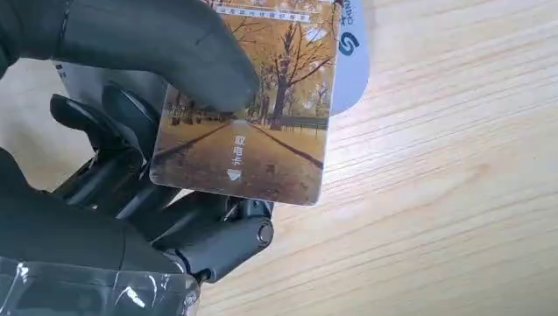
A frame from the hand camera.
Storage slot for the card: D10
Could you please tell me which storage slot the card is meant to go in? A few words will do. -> Slot D10
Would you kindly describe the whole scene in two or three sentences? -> Black mechanical fingers are gathered around a card showing a path lined with golden trees and some white Chinese characters. Behind it is a pale grey-blue item with a rounded corner and a dark logo, and a piece of clear plastic is at the bottom left. The surface below has a light wood grain and is mostly empty on the right.
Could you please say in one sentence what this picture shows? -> Black robotic fingers are around a card printed with an autumn tree scene, above a light wood-grain surface.
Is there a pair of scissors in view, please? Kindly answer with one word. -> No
Guess how far pixel <520, 227> is from the lens. -> 26 centimetres
pixel <541, 110> or the point at <355, 66> nearer to camera -> The point at <355, 66>
Looking at this photo, what's the depth of pixel <438, 197>? -> 23 centimetres
